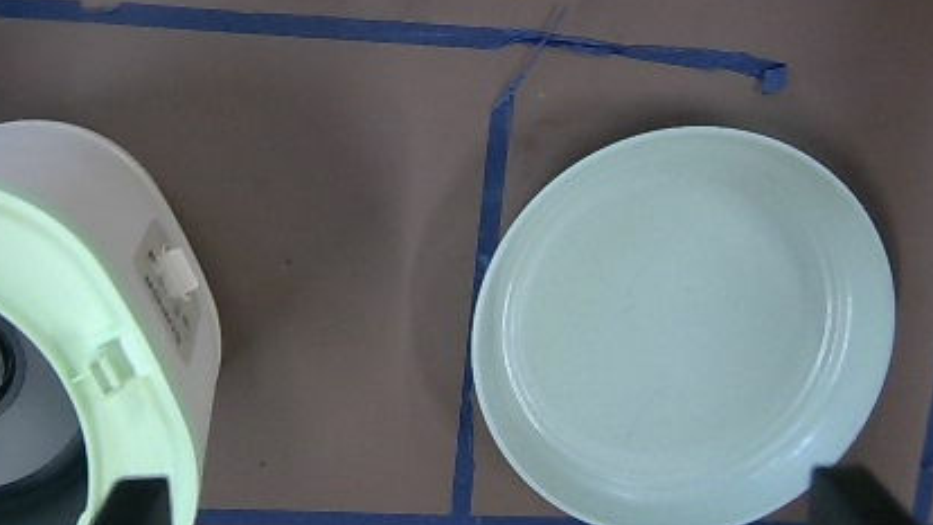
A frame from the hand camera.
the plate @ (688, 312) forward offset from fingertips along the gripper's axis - 33 centimetres.
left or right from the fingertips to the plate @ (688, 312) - Right.
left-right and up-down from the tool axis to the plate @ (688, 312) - 12 centimetres to the right, 7 centimetres down.
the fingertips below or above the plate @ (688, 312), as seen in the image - Below.
